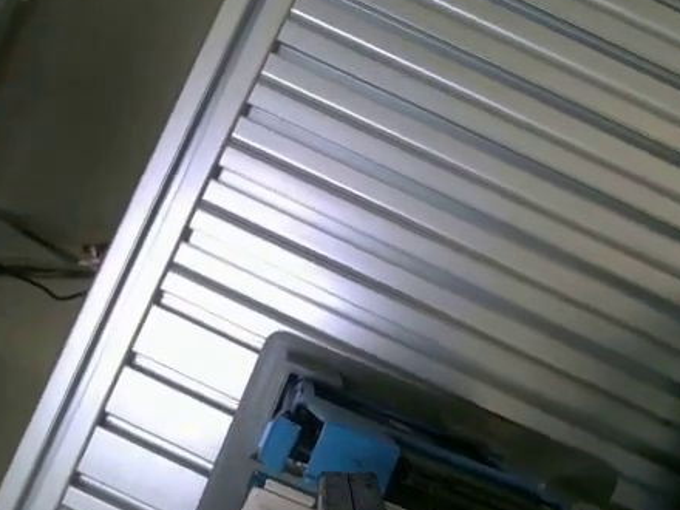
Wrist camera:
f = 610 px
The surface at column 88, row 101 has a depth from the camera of 117.2 centimeters.
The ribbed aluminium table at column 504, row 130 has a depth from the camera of 36.0 centimeters.
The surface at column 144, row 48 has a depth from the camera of 118.1 centimeters.
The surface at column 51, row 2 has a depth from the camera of 118.9 centimeters.
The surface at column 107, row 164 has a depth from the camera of 116.2 centimeters.
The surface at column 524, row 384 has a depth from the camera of 35.0 centimeters.
